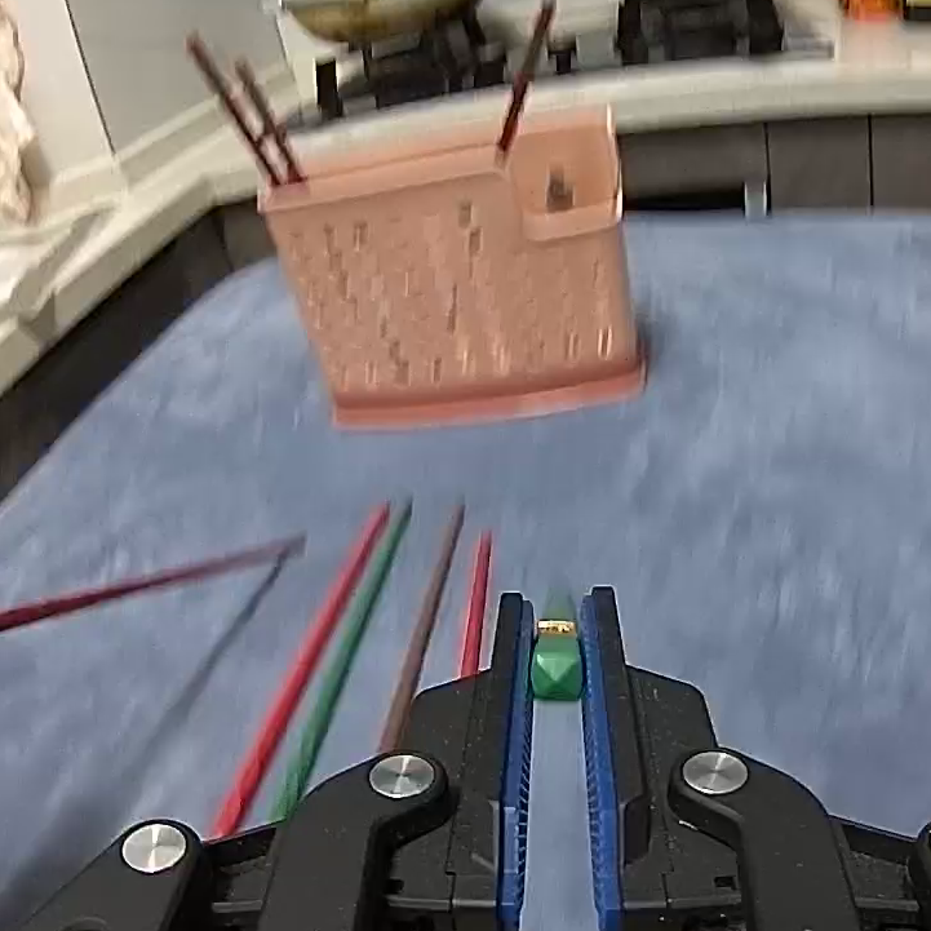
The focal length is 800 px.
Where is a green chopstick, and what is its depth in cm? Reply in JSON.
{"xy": [378, 566], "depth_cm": 36.2}
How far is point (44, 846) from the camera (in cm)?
24.8
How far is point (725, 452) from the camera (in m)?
0.392
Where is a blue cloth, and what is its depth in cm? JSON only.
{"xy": [881, 508], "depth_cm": 34.0}
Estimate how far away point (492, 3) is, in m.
1.296
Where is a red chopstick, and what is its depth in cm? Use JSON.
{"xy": [265, 746], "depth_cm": 28.4}
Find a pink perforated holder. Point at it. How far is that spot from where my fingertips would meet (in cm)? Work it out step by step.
Where the fingertips would meet: at (567, 643), depth: about 12.9 cm
Pink perforated holder: at (451, 292), depth: about 40.9 cm
Ahead = object depth - fingertip depth = 40.9 - 12.9 = 28.0 cm
Right of the fingertips: about -5.8 cm
Down from the fingertips: about -10.4 cm
Total distance = sqrt(ahead^2 + right^2 + down^2) = sqrt(28.0^2 + (-5.8)^2 + (-10.4)^2) = 30.4 cm
